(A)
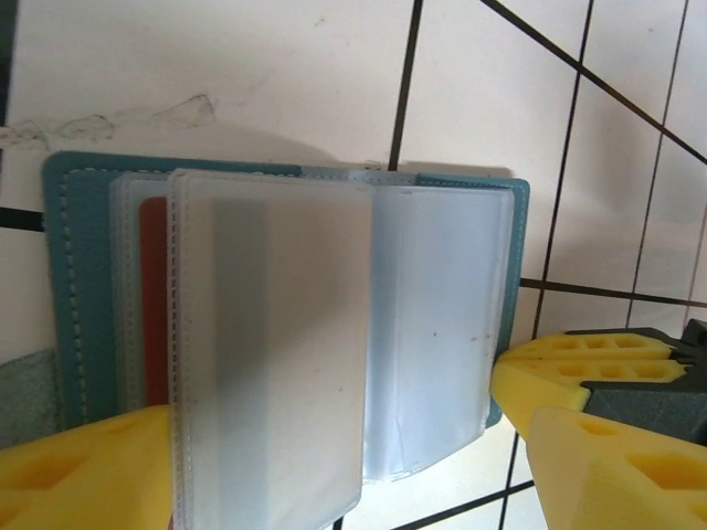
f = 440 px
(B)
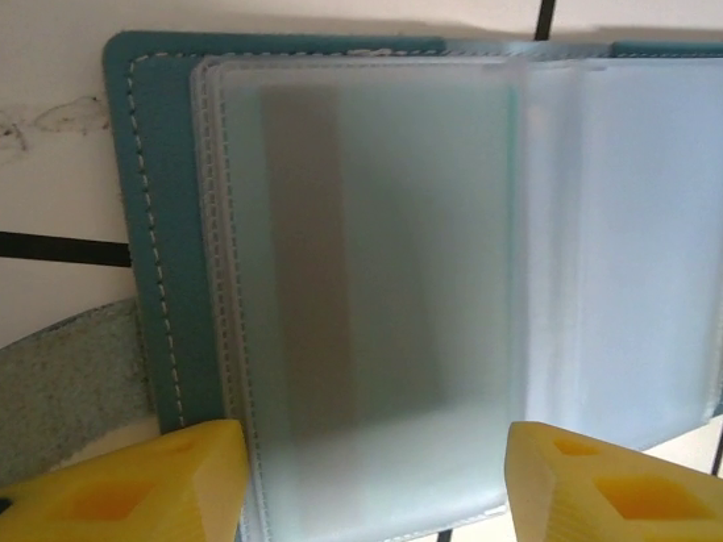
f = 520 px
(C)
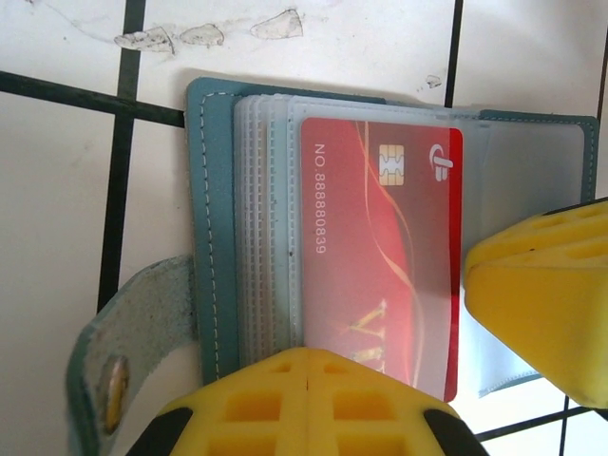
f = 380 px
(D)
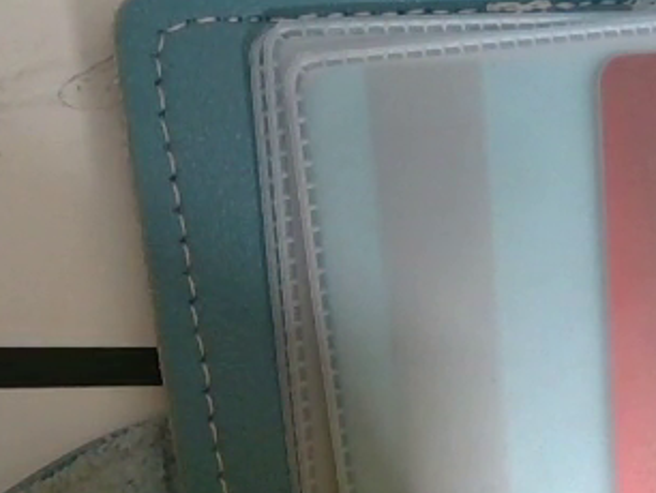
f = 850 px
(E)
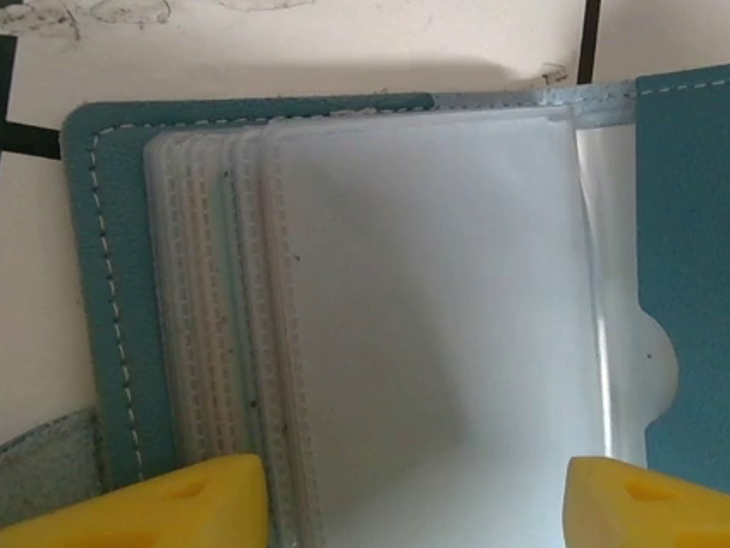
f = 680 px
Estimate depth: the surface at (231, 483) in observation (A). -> 10.4 centimeters
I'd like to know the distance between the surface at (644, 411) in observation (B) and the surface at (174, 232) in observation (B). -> 12.4 centimeters
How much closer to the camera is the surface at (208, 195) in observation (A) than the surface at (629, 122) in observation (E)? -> 2.3 centimeters
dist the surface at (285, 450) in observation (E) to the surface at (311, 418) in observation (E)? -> 0.6 centimeters
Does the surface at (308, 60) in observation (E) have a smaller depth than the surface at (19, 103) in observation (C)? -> no
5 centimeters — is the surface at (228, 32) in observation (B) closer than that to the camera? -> no
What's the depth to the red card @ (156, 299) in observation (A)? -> 9.3 centimeters
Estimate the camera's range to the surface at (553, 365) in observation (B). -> 11.8 centimeters
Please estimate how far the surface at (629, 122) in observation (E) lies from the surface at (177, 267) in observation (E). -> 7.9 centimeters
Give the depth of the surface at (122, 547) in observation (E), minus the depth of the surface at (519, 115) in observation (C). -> -5.5 centimeters
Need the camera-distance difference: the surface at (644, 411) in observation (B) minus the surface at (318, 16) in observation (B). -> 4.6 centimeters
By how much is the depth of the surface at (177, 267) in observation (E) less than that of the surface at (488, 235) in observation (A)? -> 6.7 centimeters
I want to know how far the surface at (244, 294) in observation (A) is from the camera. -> 10.2 centimeters
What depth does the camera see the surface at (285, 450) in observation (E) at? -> 9.4 centimeters
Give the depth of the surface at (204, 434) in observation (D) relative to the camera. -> 8.3 centimeters
